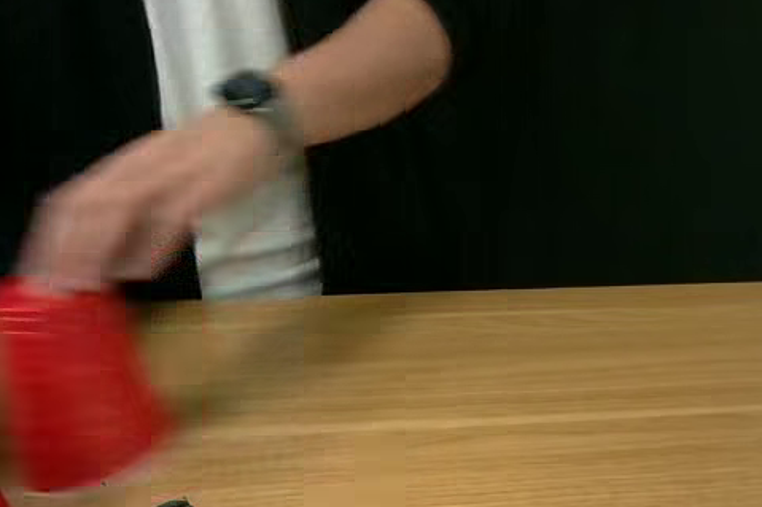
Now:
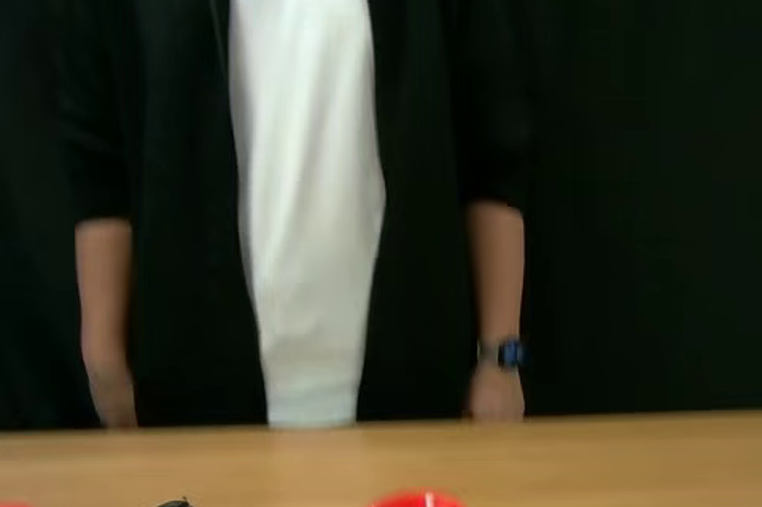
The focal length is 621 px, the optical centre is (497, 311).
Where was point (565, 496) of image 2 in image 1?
[562, 359]
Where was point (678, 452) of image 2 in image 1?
[683, 318]
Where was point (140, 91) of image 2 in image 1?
out of view
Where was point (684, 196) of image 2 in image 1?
[697, 54]
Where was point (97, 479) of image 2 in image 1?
hidden
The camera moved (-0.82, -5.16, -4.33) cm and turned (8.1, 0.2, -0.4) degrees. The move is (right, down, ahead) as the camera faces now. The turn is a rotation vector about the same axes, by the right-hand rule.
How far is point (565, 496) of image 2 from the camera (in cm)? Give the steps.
Same point in image 1: (562, 359)
Lens distortion: small
Without the rotation = (562, 359) rotated by (-8.1, -0.2, 0.4) degrees = (561, 449)
Parallax in y = 449 - 496 = -47 px
Pixels from centre = 449 - 311 = 138 px
Depth = (focal length * move down - pixels from centre * move ahead) / parallax = (621 * (-5.16) - 138 * (-4.33)) / (-47) = (-3204.36 - (-597.54)) / (-47) = -2606.82 / (-47) = 55.5 cm
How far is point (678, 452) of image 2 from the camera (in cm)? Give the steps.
Same point in image 1: (683, 318)
Lens distortion: small
Without the rotation = (683, 318) rotated by (-8.1, -0.2, 0.4) degrees = (682, 408)
Parallax in y = 408 - 452 = -44 px
Pixels from centre = 408 - 311 = 97 px
Depth = (focal length * move down - pixels from centre * move ahead) / parallax = (621 * (-5.16) - 97 * (-4.33)) / (-44) = (-3204.36 - (-420.01)) / (-44) = -2784.35 / (-44) = 63.3 cm
